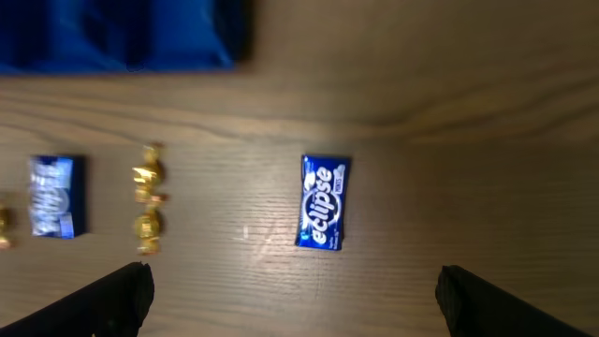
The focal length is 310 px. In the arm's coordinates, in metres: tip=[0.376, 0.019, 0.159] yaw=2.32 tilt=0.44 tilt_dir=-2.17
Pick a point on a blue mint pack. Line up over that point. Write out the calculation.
Blue mint pack: pixel (325, 169)
Where the gripper would land: (319, 197)
Gap right in the image ≈ 0.003 m
Gap up in the image ≈ 0.023 m
Image right, in the arm's axes = (cos(yaw), sin(yaw)) = (cos(2.32), sin(2.32)) = (-0.681, 0.732)
Image up, in the arm's axes = (-sin(yaw), cos(yaw)) = (-0.732, -0.681)
Move = gap right × image right + gap up × image up = 0.003 × (-0.681, 0.732) + 0.023 × (-0.732, -0.681) = (-0.019, -0.013) m
New position = tip + move = (0.376, 0.019) + (-0.019, -0.013) = (0.357, 0.006) m
Distance to move = √((-0.019)² + (-0.013)²) = 0.023 m
Already lined up (within 0.02 m)? 0.023 ≥ 0.02, so no
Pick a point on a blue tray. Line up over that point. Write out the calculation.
Blue tray: pixel (197, 47)
Where the gripper would land: (319, 197)
Gap right in the image ≈ -0.113 m
Gap up in the image ≈ 0.127 m
Image right, in the arm's axes = (cos(yaw), sin(yaw)) = (cos(2.32), sin(2.32)) = (-0.681, 0.732)
Image up, in the arm's axes = (-sin(yaw), cos(yaw)) = (-0.732, -0.681)
Move = gap right × image right + gap up × image up = -0.113 × (-0.681, 0.732) + 0.127 × (-0.732, -0.681) = (-0.016, -0.169) m
New position = tip + move = (0.376, 0.019) + (-0.016, -0.169) = (0.360, -0.150) m
Distance to move = √((-0.016)² + (-0.169)²) = 0.170 m
Already lined up (within 0.02 m)? 0.170 ≥ 0.02, so no
